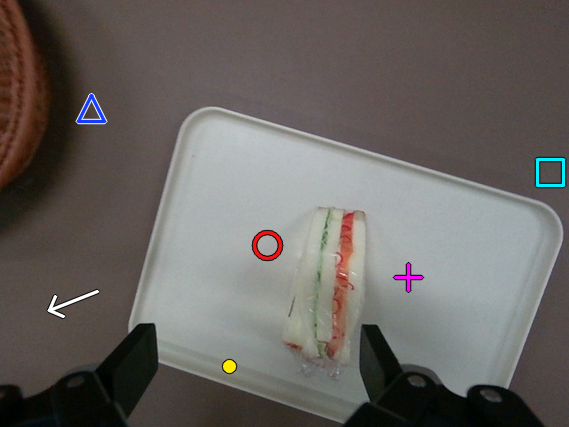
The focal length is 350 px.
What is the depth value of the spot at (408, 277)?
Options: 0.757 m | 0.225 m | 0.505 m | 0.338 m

0.338 m

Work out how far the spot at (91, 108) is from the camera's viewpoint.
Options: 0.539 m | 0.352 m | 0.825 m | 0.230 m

0.352 m

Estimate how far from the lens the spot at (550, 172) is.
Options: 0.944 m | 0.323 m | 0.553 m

0.323 m

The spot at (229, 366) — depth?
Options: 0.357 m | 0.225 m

0.357 m

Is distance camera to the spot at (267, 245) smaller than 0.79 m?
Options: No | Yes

Yes

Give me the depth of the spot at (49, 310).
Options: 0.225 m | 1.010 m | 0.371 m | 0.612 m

0.371 m

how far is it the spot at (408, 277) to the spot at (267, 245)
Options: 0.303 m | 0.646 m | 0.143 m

0.143 m

